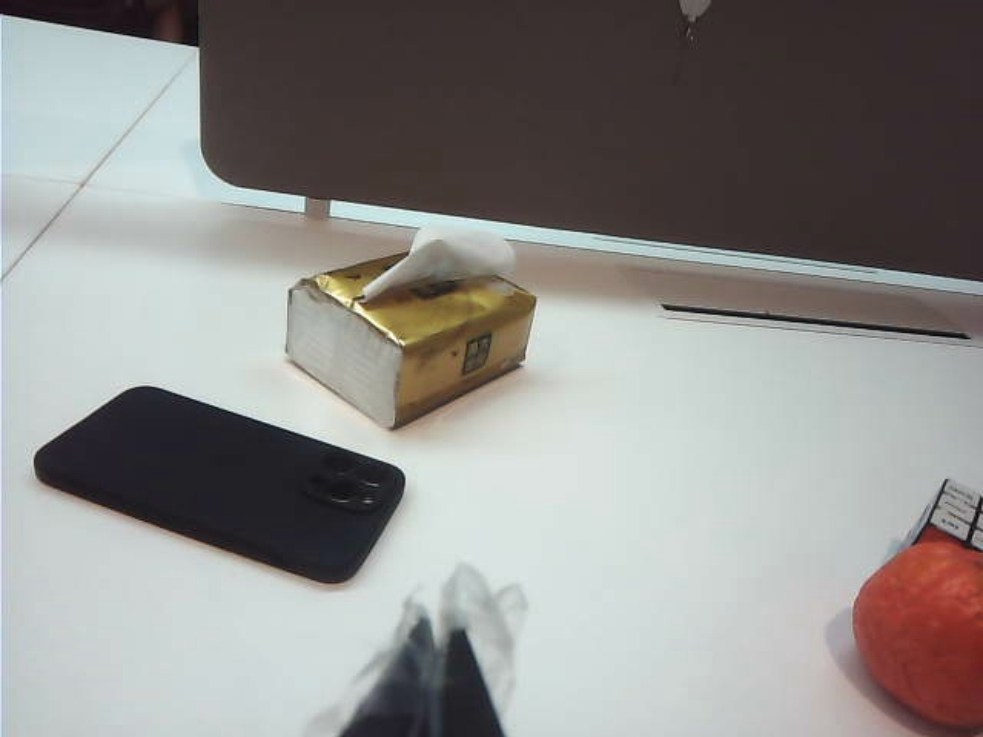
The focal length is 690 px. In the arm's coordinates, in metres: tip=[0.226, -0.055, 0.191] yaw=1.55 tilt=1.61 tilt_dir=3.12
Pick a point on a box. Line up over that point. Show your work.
Box: pixel (410, 340)
Going straight down, the gripper lands: below the image
Error right in the image ≈ -0.030 m
Error up in the image ≈ 0.287 m
Image right, in the arm's axes = (cos(yaw), sin(yaw)) = (cos(1.55), sin(1.55)) = (0.021, 1.000)
Image up, in the arm's axes = (-sin(yaw), cos(yaw)) = (-1.000, 0.021)
Move = error right × image right + error up × image up = -0.030 × (0.021, 1.000) + 0.287 × (-1.000, 0.021) = (-0.288, -0.024) m
Goal = tip + move = (0.226, -0.055) + (-0.288, -0.024) = (-0.062, -0.079) m
Length of the move = √((-0.288)² + (-0.024)²) = 0.289 m
Lined up to begin with (within 0.02 m)? 0.289 ≥ 0.02, so no
